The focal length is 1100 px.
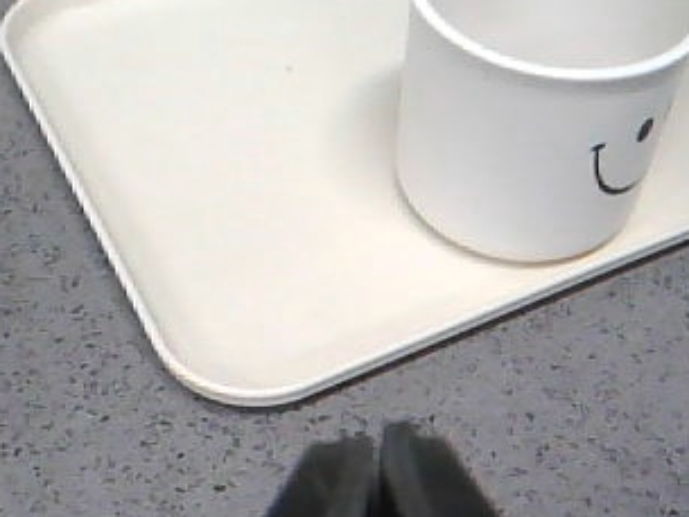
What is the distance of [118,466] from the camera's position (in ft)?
1.05

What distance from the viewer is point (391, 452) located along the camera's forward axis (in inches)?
4.43

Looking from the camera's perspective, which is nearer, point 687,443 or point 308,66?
point 687,443

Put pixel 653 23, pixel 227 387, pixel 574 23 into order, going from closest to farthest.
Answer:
pixel 227 387 → pixel 653 23 → pixel 574 23

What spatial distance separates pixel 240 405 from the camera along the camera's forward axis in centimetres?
32.6

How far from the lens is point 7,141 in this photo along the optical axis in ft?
1.33

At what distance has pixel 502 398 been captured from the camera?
0.34 m

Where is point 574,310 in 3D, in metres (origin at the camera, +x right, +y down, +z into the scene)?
(0.077, 0.017, 0.367)

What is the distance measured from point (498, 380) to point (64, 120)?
0.19 m

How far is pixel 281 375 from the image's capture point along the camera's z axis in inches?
13.37

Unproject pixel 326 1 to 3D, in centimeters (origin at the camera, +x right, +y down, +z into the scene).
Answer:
(-0.8, -10.9, 46.9)

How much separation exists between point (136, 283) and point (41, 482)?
0.07 meters

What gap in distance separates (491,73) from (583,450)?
11.5cm

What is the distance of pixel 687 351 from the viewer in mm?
356

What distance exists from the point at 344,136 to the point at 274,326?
0.09 m

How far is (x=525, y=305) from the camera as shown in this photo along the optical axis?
36.6cm

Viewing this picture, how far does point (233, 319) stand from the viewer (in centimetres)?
35.4

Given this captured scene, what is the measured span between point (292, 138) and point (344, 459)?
30.8 centimetres

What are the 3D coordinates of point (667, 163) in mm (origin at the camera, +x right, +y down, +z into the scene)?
(121, -35, 411)

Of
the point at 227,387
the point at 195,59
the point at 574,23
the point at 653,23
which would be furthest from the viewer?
the point at 195,59

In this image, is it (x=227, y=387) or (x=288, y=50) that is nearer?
(x=227, y=387)

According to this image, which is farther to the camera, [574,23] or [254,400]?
[574,23]

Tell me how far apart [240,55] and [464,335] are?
0.517 feet
